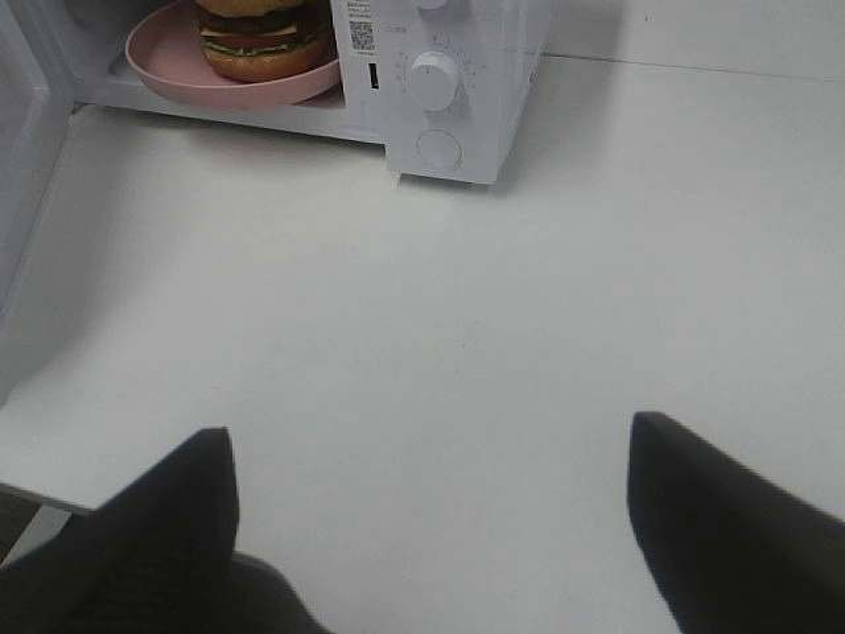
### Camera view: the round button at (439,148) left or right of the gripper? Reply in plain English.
Measured against the claw, the round button at (439,148) lies right.

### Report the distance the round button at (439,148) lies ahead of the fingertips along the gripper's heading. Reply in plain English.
The forward offset of the round button at (439,148) from the gripper's fingertips along the gripper's axis is 42.2 cm.

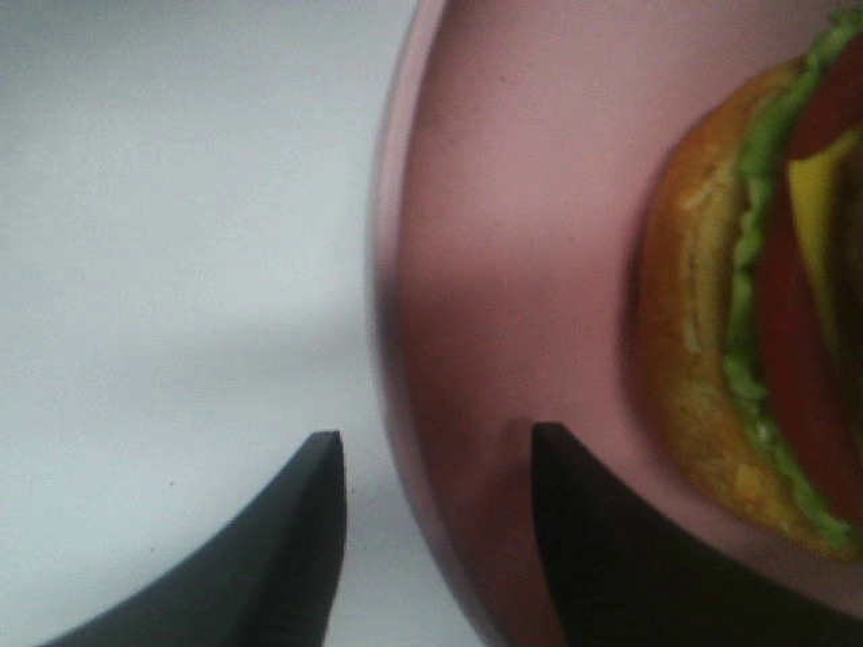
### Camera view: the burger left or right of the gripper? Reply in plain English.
Measured against the claw, the burger lies right.

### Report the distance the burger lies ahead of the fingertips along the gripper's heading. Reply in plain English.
The forward offset of the burger from the gripper's fingertips along the gripper's axis is 1.1 cm.

